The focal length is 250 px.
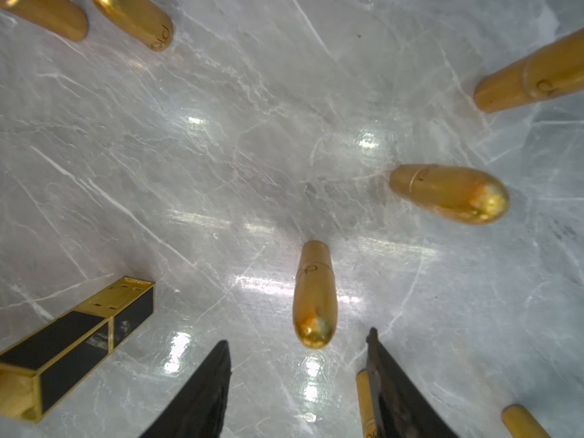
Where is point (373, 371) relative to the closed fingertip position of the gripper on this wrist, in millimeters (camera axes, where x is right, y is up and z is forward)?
(26, -3, -7)

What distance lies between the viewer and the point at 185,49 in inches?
5.46

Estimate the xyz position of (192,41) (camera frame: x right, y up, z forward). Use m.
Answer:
(-0.055, 0.093, 0.137)

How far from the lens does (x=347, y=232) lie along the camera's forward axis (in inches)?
5.94

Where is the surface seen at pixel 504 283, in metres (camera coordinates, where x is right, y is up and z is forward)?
(0.131, -0.037, 0.147)

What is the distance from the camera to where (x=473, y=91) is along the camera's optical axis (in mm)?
128

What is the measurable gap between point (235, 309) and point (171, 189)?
8.5cm

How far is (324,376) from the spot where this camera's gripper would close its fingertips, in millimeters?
97

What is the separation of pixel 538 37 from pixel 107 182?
256mm

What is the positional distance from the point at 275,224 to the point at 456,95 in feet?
0.399

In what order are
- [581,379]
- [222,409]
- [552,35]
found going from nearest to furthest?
[222,409], [552,35], [581,379]

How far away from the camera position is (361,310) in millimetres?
161

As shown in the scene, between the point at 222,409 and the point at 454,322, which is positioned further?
the point at 454,322

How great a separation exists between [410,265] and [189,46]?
6.94 inches

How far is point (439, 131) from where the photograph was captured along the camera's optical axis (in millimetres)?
134

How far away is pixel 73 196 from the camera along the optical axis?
0.165m

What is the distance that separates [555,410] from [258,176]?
0.797 feet

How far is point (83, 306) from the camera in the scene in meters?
0.140

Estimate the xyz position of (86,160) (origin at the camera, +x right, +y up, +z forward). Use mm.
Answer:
(-129, 35, 159)

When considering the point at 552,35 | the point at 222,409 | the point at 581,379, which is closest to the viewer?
the point at 222,409

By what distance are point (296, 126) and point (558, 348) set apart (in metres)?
0.209

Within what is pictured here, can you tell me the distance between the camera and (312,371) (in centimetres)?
17.4

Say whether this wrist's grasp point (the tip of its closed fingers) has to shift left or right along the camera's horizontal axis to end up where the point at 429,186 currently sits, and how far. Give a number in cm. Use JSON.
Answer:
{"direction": "right", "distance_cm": 5.0}

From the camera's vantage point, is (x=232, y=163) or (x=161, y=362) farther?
(x=161, y=362)

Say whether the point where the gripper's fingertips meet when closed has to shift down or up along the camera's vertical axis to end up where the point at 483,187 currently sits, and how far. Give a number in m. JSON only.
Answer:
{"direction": "up", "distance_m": 0.058}

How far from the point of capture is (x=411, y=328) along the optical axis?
0.523ft

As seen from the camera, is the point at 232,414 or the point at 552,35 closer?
the point at 552,35
